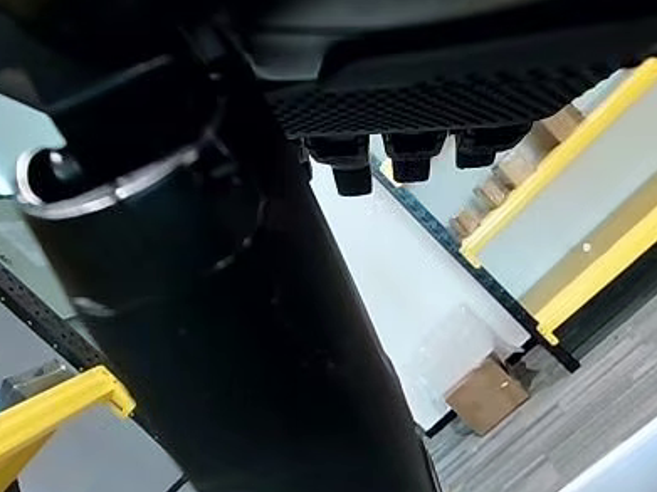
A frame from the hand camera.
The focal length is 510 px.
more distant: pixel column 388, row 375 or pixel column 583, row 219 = pixel column 583, row 219
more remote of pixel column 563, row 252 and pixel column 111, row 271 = pixel column 563, row 252
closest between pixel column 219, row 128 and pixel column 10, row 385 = pixel column 219, row 128
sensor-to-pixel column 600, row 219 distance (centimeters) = 171.9
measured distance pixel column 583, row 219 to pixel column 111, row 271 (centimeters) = 190.7
